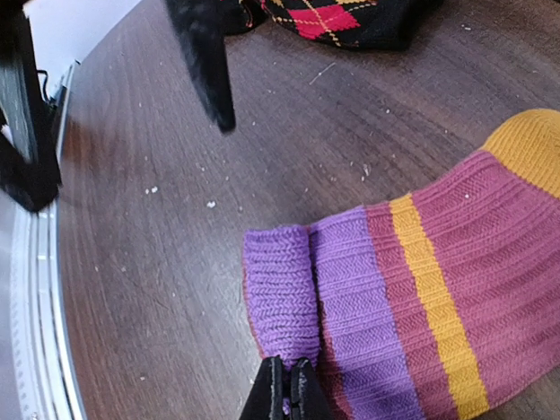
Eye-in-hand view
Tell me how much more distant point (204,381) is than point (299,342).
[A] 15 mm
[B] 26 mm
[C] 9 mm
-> B
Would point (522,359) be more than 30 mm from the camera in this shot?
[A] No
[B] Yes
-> B
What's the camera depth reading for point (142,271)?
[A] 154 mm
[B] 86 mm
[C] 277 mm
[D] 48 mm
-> A
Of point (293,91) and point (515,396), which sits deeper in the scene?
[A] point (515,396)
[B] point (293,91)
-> B
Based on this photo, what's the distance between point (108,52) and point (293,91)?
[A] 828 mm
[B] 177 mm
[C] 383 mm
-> C
